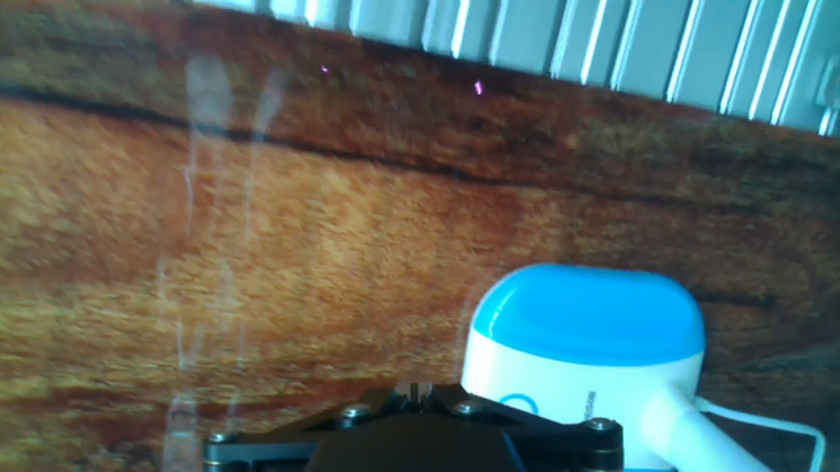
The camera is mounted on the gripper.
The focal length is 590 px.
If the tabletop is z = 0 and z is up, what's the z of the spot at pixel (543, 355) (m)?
approx. 0.031 m
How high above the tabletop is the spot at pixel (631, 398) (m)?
approx. 0.036 m
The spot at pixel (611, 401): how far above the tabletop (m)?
approx. 0.035 m
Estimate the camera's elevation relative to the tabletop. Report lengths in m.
approx. 0.326 m
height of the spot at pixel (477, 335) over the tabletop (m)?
approx. 0.017 m
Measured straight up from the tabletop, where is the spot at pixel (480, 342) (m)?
approx. 0.020 m
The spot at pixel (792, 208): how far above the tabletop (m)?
approx. 0.000 m
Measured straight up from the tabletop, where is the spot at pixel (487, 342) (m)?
approx. 0.023 m
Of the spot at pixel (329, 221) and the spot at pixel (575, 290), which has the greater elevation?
the spot at pixel (575, 290)
